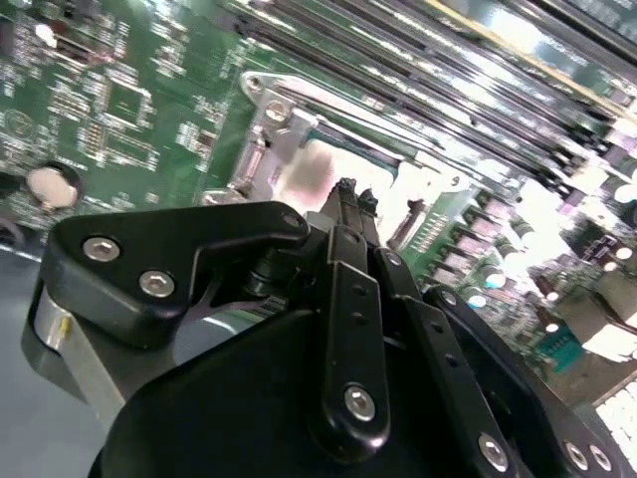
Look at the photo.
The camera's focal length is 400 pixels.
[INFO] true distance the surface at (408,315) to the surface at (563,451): 0.040 metres.
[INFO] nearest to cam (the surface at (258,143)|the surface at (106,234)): The surface at (106,234).
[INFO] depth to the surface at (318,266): 0.107 metres.
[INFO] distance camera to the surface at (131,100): 0.159 metres.
